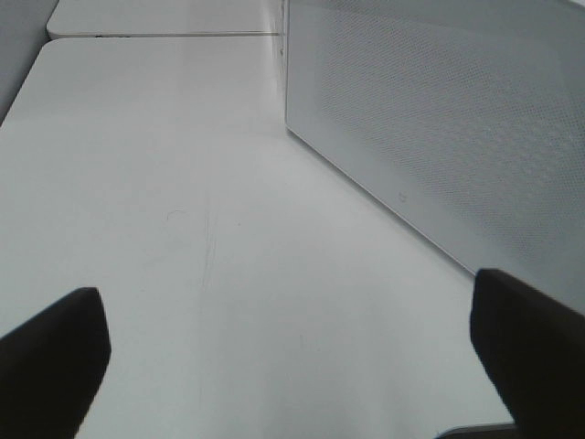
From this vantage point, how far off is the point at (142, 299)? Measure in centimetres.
It's roughly 39.4cm from the lens.

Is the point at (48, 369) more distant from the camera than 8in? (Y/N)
N

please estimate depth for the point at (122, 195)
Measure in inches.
That's 18.7in.

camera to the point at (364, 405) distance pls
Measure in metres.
Depth: 0.338m.

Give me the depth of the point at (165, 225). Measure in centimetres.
Close to 44.8cm.

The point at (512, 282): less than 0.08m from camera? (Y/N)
N

